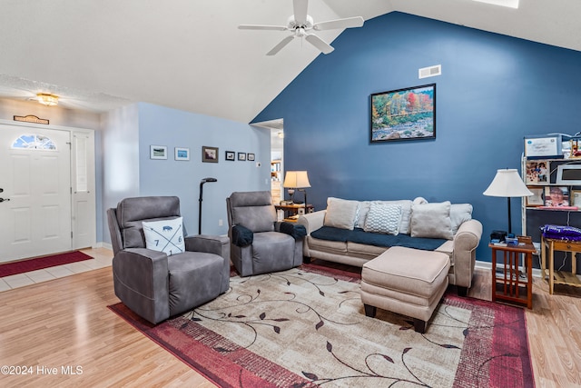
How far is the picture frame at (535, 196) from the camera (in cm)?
337.9
